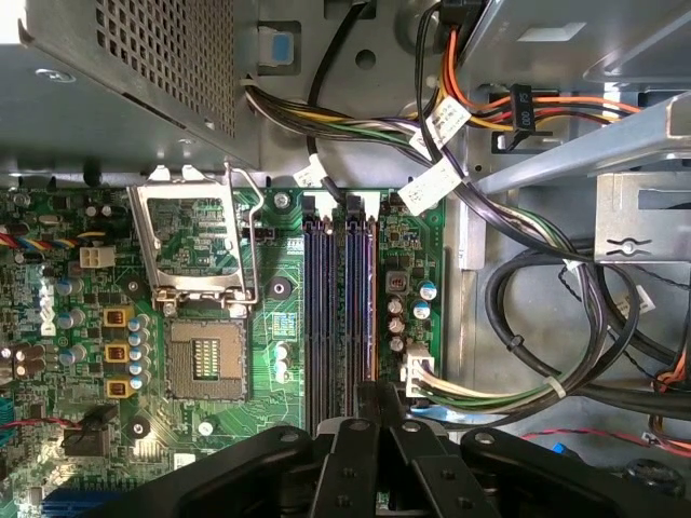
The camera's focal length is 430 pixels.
Point to a white connector. Format: JSON
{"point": [416, 372]}
Where in the image can you see an open CPU socket? Format: JSON
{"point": [206, 368]}
